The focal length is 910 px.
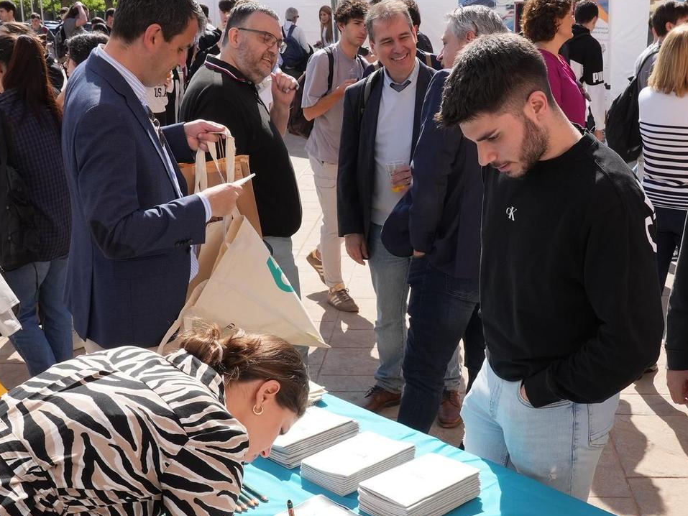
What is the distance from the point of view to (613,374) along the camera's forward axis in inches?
78.4

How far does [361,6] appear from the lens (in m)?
6.44

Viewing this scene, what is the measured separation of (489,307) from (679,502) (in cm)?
175

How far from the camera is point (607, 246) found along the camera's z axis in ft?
6.48

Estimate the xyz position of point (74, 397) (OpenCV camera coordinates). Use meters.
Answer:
(-0.45, 0.24, 1.56)

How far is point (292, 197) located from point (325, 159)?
210cm

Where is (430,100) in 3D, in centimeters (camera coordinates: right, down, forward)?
(35, -62, 367)

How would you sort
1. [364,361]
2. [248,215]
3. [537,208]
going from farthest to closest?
[364,361], [248,215], [537,208]

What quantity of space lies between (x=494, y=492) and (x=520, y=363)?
33 cm

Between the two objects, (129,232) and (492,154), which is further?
(129,232)

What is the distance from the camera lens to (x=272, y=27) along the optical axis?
13.4 feet

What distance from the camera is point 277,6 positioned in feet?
55.3

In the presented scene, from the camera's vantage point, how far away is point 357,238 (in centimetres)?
416

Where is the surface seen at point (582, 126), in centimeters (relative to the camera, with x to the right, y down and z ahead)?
(122, -66, 463)

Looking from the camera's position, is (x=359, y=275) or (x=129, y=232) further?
(x=359, y=275)

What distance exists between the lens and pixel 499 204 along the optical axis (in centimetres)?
225

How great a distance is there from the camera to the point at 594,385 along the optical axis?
6.59 feet

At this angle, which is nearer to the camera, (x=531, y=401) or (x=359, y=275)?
(x=531, y=401)

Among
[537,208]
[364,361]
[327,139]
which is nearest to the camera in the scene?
[537,208]

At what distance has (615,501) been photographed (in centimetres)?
351

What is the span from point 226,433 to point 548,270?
0.91m

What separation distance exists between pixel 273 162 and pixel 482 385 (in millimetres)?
1920

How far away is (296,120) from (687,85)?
2878 mm
